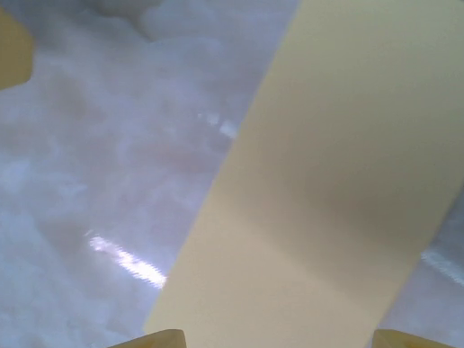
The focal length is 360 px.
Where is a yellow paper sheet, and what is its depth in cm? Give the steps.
Location: (388, 91)
Opposite edges: (241, 128), (430, 239)
Size in the image = sqrt((430 - 241)^2 + (239 - 128)^2) = 219 px
Actual size ≈ 9.5 cm
Distance = focal length * actual size / size in the image = 360 * 9.5 / 219 = 15.6 cm
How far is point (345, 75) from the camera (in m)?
0.147
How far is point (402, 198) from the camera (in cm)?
15.1
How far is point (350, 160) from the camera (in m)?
0.151
